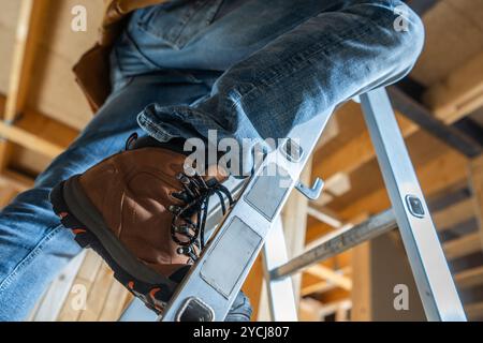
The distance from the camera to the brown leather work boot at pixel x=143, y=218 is 92.1 centimeters.
